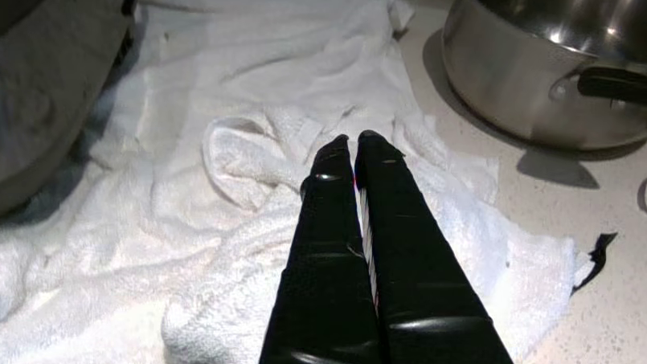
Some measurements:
**distance from camera to the spot at [631, 167]?**
504 mm, roughly.

**How far is the spot at [440, 46] from me, looking through this camera?**
About 611 mm.

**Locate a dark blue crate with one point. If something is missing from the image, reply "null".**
null

**Tell me the distance from the camera to the bunched towel at [252, 205]. If something is missing from the image, reply "null".**
Around 390 mm.

